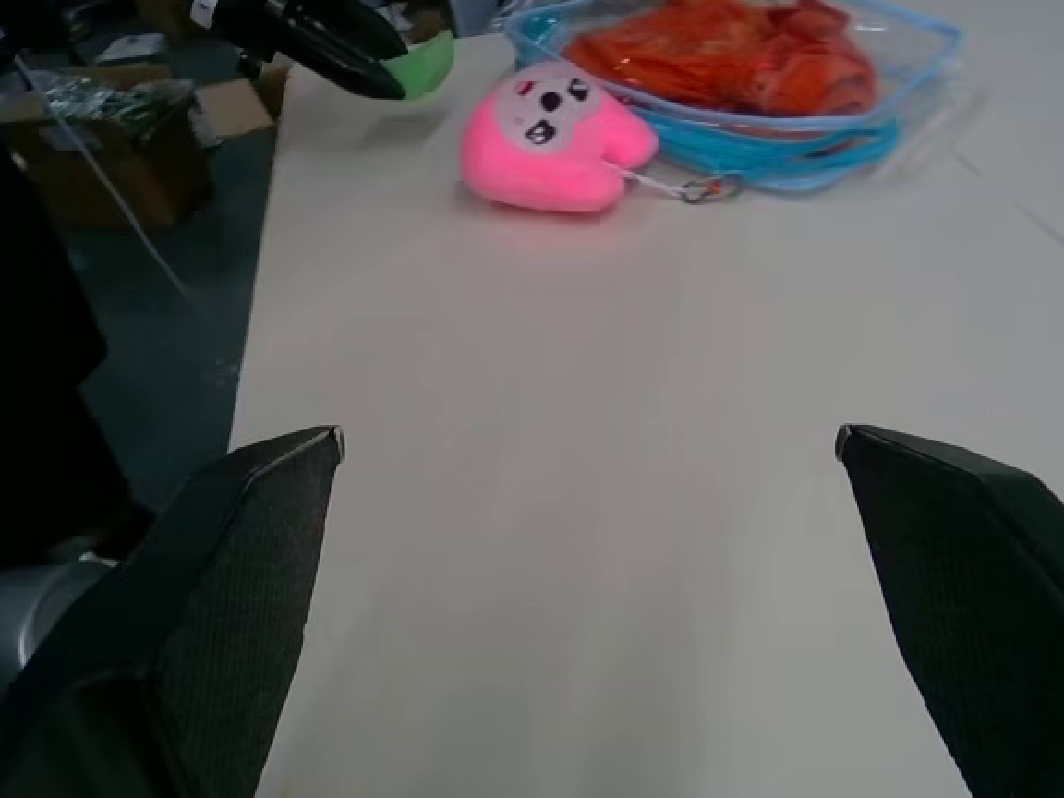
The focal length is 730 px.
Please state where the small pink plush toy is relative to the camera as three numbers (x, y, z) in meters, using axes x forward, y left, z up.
[0.369, -0.010, 0.124]
